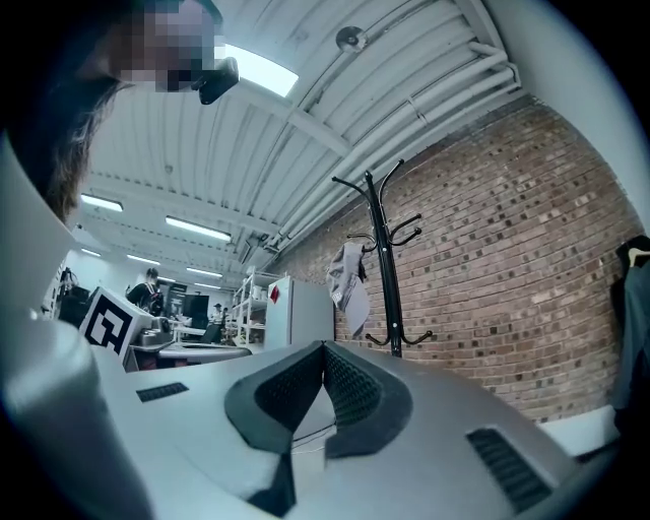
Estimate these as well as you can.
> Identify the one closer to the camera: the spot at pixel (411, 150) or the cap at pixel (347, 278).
cap at pixel (347, 278)
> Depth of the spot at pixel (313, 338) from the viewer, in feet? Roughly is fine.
4
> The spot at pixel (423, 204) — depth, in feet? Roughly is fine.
4
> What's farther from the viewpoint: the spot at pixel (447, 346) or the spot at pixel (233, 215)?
spot at pixel (233, 215)
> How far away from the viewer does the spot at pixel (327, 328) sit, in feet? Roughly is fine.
5
